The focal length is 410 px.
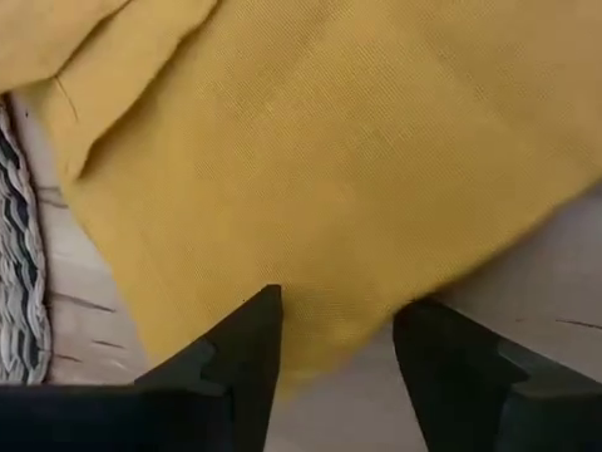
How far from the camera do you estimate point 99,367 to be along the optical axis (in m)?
0.15

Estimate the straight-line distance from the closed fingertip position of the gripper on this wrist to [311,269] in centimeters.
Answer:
1.0

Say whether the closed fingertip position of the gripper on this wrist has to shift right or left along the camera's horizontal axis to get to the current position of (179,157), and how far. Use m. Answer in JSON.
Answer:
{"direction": "left", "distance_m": 0.047}

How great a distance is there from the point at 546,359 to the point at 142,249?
11.6 cm

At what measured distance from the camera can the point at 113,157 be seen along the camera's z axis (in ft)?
0.45

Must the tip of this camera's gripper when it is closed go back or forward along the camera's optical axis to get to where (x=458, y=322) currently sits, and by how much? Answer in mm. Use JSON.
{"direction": "back", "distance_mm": 29}

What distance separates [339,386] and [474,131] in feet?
0.25

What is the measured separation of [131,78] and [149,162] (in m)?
0.03

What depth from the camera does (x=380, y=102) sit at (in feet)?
0.32

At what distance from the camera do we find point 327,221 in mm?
107

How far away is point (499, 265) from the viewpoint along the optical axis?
98mm

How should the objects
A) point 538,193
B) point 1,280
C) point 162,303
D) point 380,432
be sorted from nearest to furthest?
1. point 538,193
2. point 380,432
3. point 162,303
4. point 1,280

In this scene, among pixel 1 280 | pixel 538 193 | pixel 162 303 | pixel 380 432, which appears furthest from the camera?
pixel 1 280

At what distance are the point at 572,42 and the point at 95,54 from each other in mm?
135

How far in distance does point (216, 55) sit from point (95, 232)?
0.07m

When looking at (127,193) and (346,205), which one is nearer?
(346,205)

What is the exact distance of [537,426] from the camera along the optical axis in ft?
0.17

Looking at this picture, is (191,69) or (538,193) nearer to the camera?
(538,193)

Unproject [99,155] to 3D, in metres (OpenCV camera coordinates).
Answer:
(-0.069, -0.024, 0.139)

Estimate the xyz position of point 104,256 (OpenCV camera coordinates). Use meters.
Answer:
(-0.069, 0.011, 0.140)

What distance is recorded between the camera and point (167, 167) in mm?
128

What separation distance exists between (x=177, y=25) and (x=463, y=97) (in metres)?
0.08

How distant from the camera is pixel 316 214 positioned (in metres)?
0.11

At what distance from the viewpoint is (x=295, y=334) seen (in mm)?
112

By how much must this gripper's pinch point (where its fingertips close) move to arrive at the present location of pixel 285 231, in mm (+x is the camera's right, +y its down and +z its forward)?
(-14, -18, 3)

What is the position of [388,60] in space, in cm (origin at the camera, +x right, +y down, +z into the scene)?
(2.1, -3.9, 9.7)

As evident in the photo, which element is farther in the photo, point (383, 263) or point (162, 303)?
point (162, 303)
